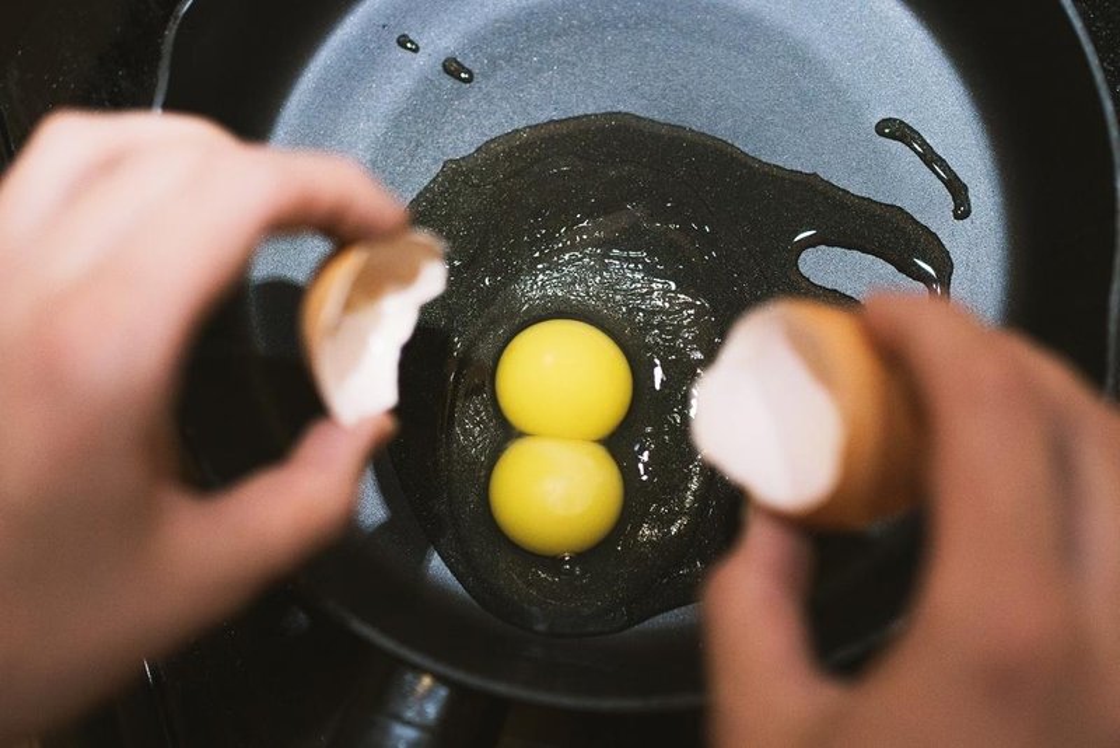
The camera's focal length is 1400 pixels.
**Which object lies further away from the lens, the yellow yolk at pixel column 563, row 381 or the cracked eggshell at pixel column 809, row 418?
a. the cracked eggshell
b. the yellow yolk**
b

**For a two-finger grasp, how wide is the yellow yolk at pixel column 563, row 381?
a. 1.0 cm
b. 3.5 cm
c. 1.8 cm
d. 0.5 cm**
b

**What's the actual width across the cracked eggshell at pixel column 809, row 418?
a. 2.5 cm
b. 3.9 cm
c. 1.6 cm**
b

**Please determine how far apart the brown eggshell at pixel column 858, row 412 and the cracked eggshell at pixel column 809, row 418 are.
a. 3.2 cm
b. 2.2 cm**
b

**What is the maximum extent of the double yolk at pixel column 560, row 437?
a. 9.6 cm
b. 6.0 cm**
b

